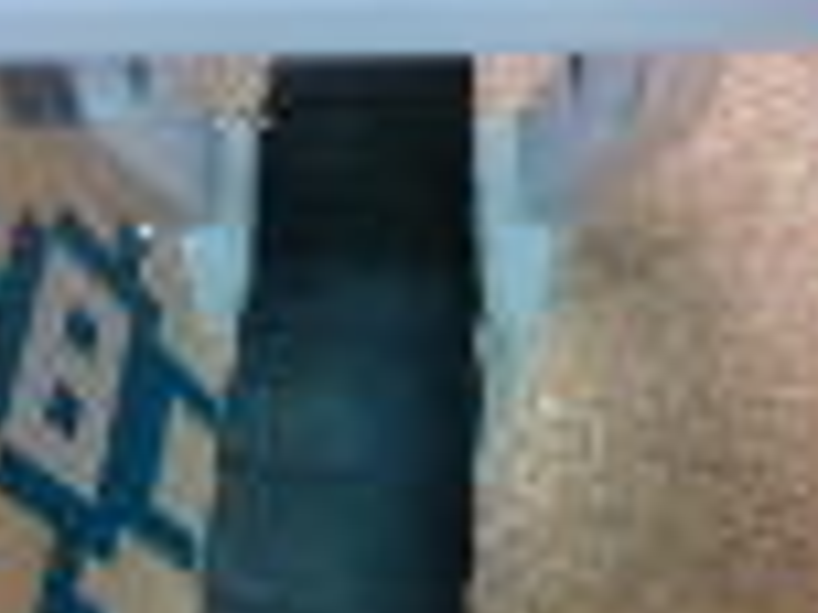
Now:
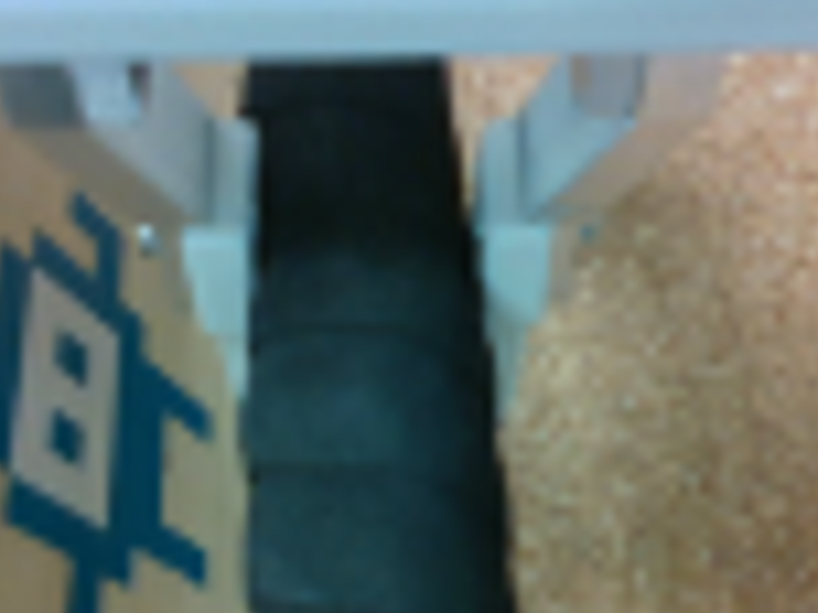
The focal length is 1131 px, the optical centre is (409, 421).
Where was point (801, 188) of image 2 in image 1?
out of view
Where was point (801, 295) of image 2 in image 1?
out of view
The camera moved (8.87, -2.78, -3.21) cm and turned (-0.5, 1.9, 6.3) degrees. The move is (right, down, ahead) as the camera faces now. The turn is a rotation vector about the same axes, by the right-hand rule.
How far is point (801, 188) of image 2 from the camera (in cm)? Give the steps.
Same point in image 1: out of view, so can't triangulate
Depth: about 29.8 cm
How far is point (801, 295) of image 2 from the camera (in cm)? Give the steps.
Same point in image 1: out of view, so can't triangulate
Depth: about 28.5 cm
